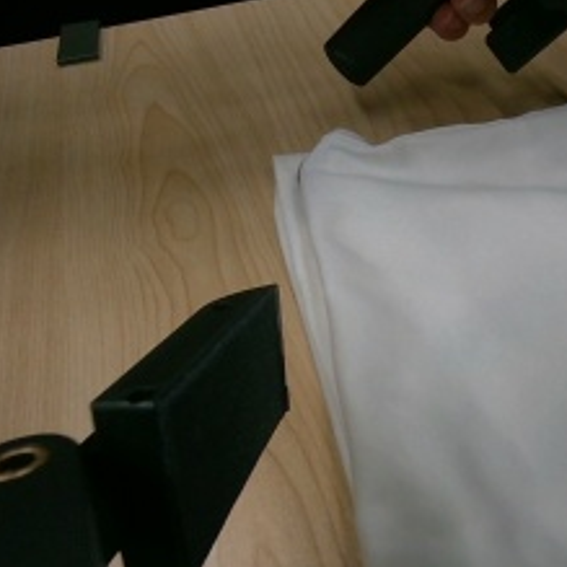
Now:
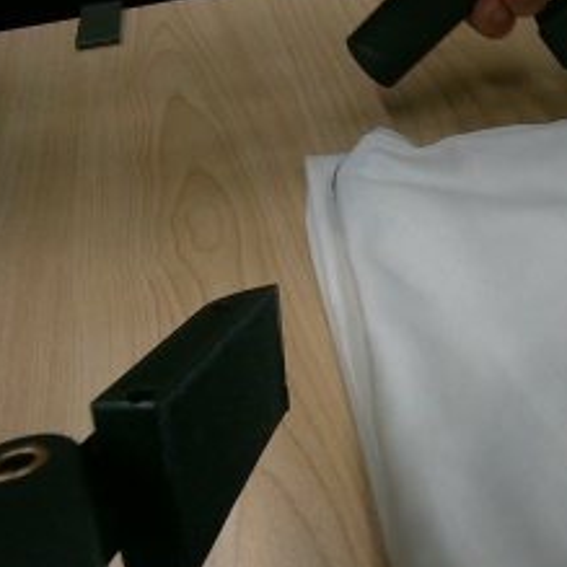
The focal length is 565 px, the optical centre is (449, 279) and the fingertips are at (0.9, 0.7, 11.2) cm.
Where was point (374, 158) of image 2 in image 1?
[334, 155]
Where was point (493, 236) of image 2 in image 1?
[440, 220]
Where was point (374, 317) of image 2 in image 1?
[334, 289]
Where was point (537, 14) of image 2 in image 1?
[490, 20]
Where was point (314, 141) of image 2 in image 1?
[281, 142]
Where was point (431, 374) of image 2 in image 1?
[385, 337]
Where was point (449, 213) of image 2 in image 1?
[401, 201]
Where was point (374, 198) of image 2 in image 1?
[334, 189]
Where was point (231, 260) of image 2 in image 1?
[208, 248]
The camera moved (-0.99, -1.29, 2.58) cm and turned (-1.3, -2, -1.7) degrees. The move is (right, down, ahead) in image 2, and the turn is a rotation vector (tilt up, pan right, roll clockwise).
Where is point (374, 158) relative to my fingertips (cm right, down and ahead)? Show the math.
In image 1: (334, 155)
Lens distortion: small
With the camera's turn undone = (334, 155) rotated by (1.3, 2, 1.7) degrees = (358, 139)
Shift in y = 139 − 158 = -19 px
Pixels from centre = 139 − 279 = -140 px
Depth = (focal length × move down − pixels from centre × move ahead) ÷ shift = (565 × (-1.29) − (-140) × 2.58) ÷ (-19) = (-728.85 − (-361.2)) ÷ (-19) = -367.65 ÷ (-19) = 19.3 cm
Right of the camera = (x − centre x) × depth ÷ focal length = (374 − 449) × 19.3 ÷ 565 = -2.6 cm
Down from the camera = (y − centre y) × depth ÷ focal length = (158 − 279) × 19.3 ÷ 565 = -4.1 cm
Offset = (right, down, depth) − fingertips = (-2.6, -4.1, 19.3) − (0.9, 0.7, 11.2) = (-3.5, -4.8, 8.1) cm
Between the fingers? no
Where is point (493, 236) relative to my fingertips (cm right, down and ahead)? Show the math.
In image 1: (440, 220)
Lens distortion: small
With the camera's turn undone = (440, 220) rotated by (1.3, 2, 1.7) degrees = (462, 207)
Shift in x = 462 − 493 = -31 px
Pixels from centre = 462 − 449 = 13 px
Depth = (focal length × move right − pixels from centre × move ahead) ÷ shift = (565 × (-0.99) − 13 × 2.58) ÷ (-31) = (-559.35 − 33.54) ÷ (-31) = -592.89 ÷ (-31) = 19.1 cm
Right of the camera = (x − centre x) × depth ÷ focal length = (493 − 449) × 19.1 ÷ 565 = 1.5 cm
Down from the camera = (y − centre y) × depth ÷ focal length = (236 − 279) × 19.1 ÷ 565 = -1.5 cm
Offset = (right, down, depth) − fingertips = (1.5, -1.5, 19.1) − (0.9, 0.7, 11.2) = (0.6, -2.2, 7.9) cm
Between the fingers? no
